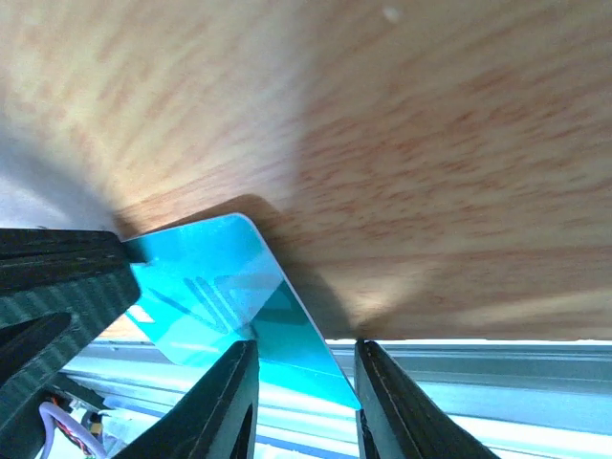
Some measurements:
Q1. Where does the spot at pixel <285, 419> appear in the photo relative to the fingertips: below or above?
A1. In the photo, the spot at pixel <285, 419> is below the fingertips.

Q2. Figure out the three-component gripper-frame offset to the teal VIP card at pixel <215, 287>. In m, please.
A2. Your fingertips get to the teal VIP card at pixel <215, 287> if you move the hand 0.021 m left, 0.020 m up and 0.003 m forward.

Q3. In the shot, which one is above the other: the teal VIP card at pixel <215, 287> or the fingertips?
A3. The teal VIP card at pixel <215, 287> appears above the fingertips in the shot.

